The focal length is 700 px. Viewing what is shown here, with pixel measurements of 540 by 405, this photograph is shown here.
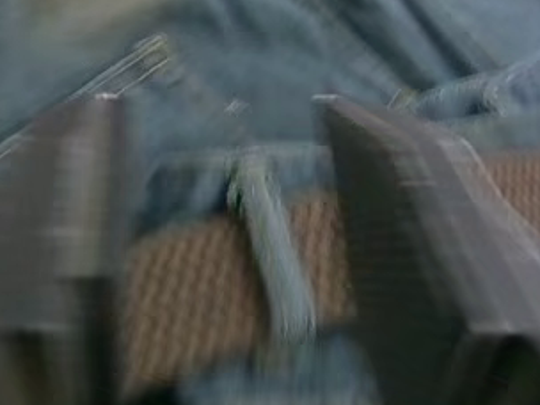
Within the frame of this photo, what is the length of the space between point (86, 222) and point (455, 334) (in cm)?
3.4

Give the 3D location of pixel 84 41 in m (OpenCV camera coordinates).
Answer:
(-0.062, -0.053, 0.220)

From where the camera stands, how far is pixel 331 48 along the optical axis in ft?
0.894

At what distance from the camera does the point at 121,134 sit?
0.257 feet

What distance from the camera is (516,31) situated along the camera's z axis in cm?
34.2

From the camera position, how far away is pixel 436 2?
1.070 feet

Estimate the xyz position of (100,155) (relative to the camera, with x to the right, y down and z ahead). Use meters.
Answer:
(-0.018, -0.005, 0.072)

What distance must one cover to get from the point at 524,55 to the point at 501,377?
0.962 feet

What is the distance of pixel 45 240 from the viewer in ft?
0.201

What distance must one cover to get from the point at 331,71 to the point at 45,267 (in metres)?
0.218

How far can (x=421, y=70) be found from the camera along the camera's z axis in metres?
0.292

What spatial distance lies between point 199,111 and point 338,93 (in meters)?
0.060

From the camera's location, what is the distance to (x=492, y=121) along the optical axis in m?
0.241

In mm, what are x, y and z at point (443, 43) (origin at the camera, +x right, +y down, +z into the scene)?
(75, -71, 313)

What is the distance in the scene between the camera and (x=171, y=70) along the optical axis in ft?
0.762

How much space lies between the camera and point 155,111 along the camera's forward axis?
0.219 metres
